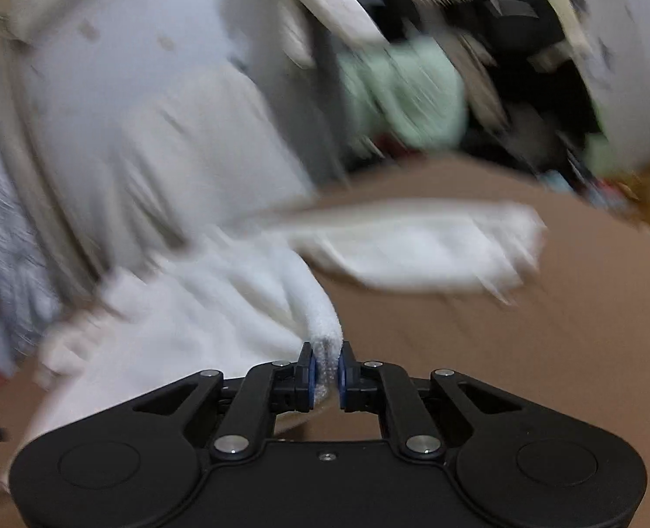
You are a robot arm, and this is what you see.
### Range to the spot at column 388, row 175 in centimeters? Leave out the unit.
63.6

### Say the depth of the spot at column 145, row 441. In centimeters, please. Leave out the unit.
5.1

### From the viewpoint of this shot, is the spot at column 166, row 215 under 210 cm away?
Yes.

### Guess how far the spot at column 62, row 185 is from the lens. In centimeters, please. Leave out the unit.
128.0

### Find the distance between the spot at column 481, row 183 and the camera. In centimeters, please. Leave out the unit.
47.3

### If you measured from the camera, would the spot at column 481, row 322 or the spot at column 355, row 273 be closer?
spot at column 481, row 322

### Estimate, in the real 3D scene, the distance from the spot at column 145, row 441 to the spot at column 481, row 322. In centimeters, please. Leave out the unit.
24.6

